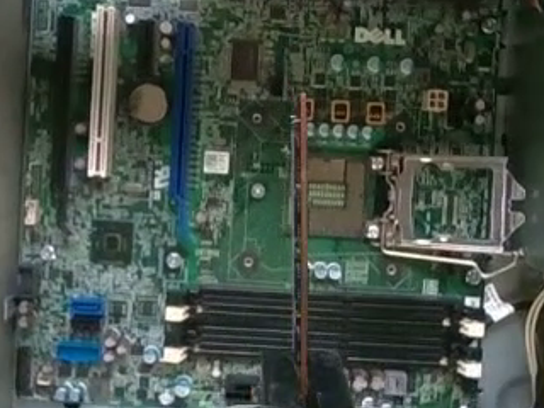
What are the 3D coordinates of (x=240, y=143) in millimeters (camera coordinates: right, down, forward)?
(-16, -32, 348)

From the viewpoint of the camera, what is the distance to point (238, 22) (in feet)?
1.124

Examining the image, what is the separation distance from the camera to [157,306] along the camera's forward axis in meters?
0.355

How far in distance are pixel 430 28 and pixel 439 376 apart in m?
0.183

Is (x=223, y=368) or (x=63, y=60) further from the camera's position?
(x=223, y=368)

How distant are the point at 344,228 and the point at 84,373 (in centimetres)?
15.6

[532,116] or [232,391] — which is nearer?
[532,116]

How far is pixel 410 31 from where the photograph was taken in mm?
345

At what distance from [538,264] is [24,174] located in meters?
0.258

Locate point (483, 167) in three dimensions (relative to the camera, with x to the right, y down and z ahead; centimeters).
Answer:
(10.5, -1.8, 33.4)

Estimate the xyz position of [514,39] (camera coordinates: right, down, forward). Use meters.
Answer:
(0.127, -0.086, 0.350)

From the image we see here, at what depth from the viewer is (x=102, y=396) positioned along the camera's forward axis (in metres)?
0.357

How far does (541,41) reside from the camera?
31.8cm

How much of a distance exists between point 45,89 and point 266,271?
149mm

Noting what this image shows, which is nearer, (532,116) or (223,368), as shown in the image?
(532,116)

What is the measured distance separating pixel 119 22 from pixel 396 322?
0.210 m

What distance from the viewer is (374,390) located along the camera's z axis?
354 millimetres

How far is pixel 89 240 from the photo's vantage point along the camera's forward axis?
1.148ft

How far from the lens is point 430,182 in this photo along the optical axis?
0.352 meters

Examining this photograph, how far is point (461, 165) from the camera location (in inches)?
13.19
